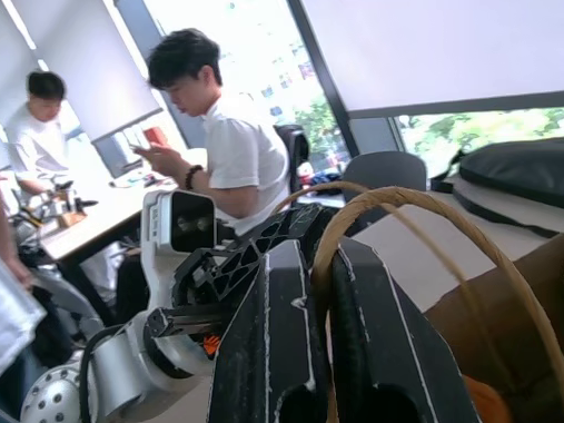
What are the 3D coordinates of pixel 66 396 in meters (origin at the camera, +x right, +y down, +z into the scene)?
(-0.141, 0.121, 0.282)

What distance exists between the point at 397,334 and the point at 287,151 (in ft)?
3.643

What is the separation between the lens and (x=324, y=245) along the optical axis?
0.088m

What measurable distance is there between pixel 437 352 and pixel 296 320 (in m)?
0.021

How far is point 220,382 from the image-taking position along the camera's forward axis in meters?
0.062

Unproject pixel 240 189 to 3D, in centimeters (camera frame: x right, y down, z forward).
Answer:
(-10.0, -5.3, 106.4)

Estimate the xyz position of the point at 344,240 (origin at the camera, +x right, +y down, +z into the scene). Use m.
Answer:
(0.013, 0.006, 0.090)

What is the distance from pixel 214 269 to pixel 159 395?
109 millimetres

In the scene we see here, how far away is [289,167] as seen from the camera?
45.81 inches

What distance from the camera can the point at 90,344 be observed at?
28.9cm

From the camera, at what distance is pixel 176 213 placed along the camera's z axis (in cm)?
26.7

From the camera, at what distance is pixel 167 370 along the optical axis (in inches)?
10.98

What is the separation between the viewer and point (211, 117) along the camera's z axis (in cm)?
107.8

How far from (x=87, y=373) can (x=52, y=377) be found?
0.032m

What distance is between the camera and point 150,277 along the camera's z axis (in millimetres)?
264

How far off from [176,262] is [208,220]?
3.3 cm

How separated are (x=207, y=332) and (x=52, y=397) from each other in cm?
13.5

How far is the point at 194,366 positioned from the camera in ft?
0.815
